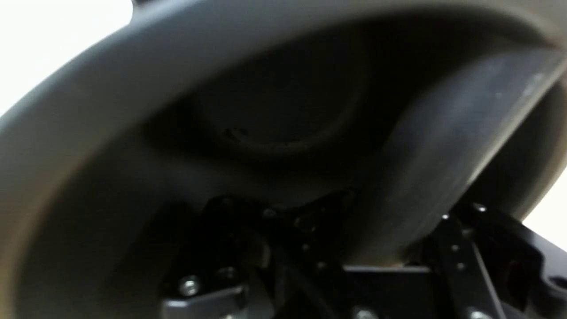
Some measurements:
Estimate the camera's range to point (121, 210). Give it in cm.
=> It's about 13.8 cm away.
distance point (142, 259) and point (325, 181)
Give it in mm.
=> roughly 114 mm
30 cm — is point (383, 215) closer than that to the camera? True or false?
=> True.
